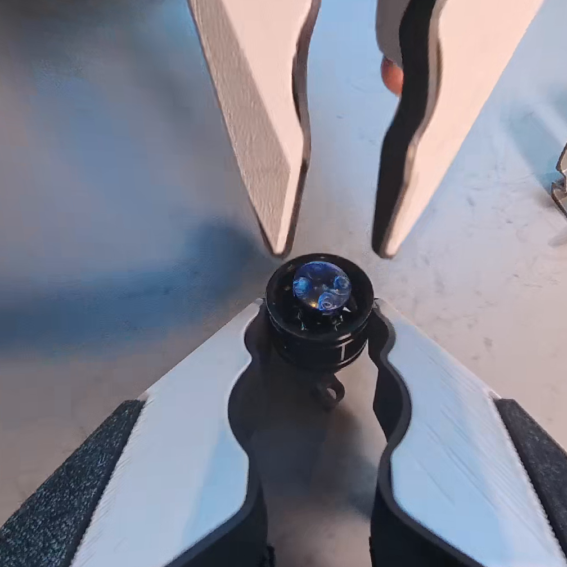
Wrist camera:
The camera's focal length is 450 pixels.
When you look at this picture and think about how far things are from the camera, which would you say is nearer, pixel (165, 28) or pixel (389, 135)? Format: JSON
=> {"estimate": "pixel (389, 135)"}
When you look at this picture and think about how far things are from the camera, which would you say is nearer, pixel (135, 455) or pixel (533, 242)? Format: JSON
=> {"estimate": "pixel (135, 455)"}
When you look at this picture and think about how far things are from the camera, which would you say is nearer, pixel (280, 254) or pixel (67, 254)? Format: JSON
=> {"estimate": "pixel (280, 254)"}
I'd like the distance from the camera to pixel (16, 251). In meters, please. Format: JSON
=> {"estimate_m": 0.165}
what is distance between pixel (280, 254) and pixel (16, 251)
In meters, please. Format: JSON
=> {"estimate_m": 0.103}
